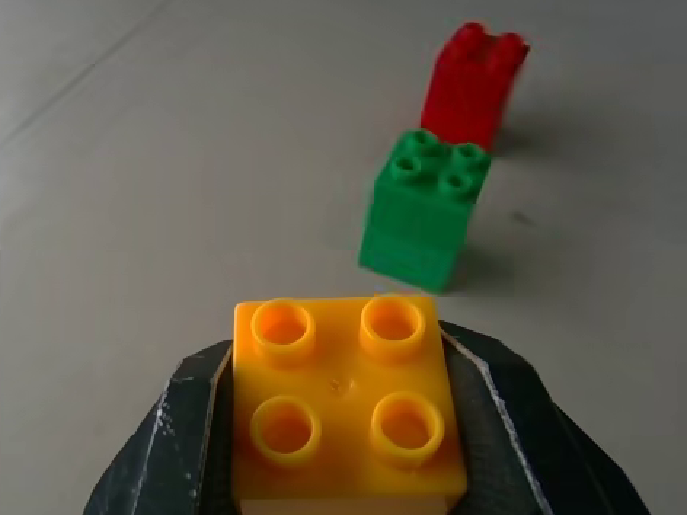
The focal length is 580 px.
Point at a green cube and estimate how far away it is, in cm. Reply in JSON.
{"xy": [428, 185], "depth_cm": 17.5}
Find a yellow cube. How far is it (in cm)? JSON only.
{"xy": [347, 450], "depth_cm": 8.0}
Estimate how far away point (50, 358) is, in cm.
17.0
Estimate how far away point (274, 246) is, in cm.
20.0
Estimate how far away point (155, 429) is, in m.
0.071
